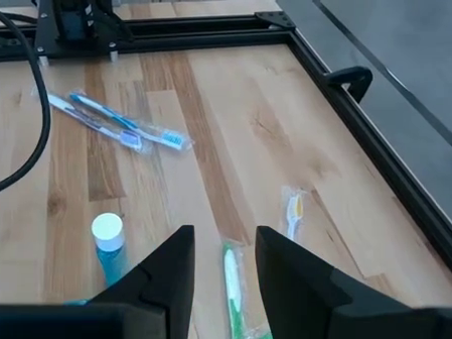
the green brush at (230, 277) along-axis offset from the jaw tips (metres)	0.16
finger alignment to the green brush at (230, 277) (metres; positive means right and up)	+0.02, -0.14
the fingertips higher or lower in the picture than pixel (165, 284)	higher
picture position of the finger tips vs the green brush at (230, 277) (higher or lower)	higher
